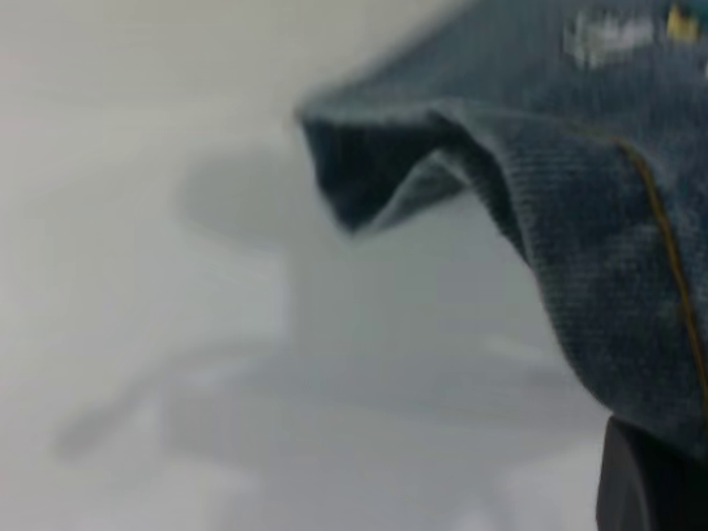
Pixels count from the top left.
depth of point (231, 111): 24.3 centimeters
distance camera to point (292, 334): 24.5 centimeters
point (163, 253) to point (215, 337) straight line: 3.0 centimeters
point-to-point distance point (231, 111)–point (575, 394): 13.5 centimeters
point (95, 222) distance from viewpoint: 24.4 centimeters
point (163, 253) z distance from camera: 24.4 centimeters
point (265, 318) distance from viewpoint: 24.5 centimeters
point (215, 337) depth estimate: 24.4 centimeters
